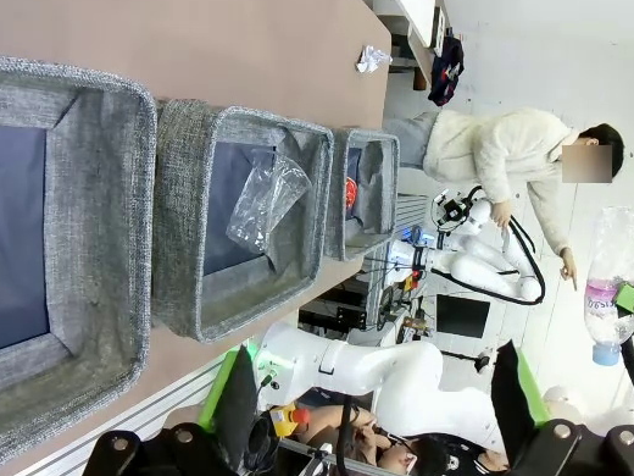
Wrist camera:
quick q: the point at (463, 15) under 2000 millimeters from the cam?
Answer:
no
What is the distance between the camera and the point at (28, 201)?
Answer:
278 millimeters
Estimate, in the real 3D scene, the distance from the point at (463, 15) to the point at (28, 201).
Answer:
3494 millimeters
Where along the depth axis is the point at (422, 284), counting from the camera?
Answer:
2652 millimeters
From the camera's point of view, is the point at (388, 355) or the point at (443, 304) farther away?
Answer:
the point at (443, 304)
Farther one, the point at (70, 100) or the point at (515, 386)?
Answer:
the point at (70, 100)
